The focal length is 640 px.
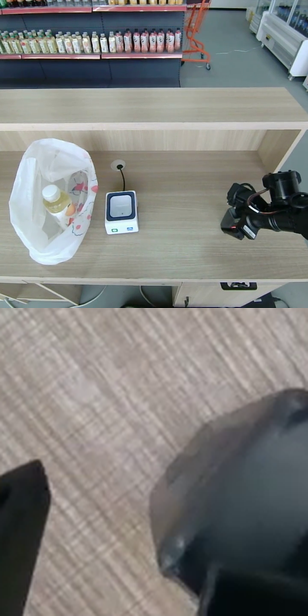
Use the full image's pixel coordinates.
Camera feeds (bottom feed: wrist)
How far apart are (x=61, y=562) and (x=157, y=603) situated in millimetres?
31

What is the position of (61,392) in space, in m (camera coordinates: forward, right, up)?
(0.186, -0.025, 0.019)

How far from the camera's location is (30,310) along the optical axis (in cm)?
18.6

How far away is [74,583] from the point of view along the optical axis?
18.8 cm

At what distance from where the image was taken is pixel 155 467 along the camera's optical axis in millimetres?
186

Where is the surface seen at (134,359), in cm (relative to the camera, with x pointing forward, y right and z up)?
(18.6, -0.5, 2.9)

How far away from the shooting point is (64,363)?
7.33 inches

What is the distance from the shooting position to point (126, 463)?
0.187 metres

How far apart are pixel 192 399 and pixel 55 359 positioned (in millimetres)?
40

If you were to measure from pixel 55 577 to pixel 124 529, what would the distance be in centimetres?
2.4

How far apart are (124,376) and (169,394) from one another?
0.53 inches

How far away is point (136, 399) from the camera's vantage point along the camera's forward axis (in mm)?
187

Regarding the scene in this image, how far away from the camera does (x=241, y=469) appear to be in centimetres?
8.8

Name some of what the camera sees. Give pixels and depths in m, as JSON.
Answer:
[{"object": "container", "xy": [275, 483], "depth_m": 0.087}]

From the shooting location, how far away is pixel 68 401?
186mm
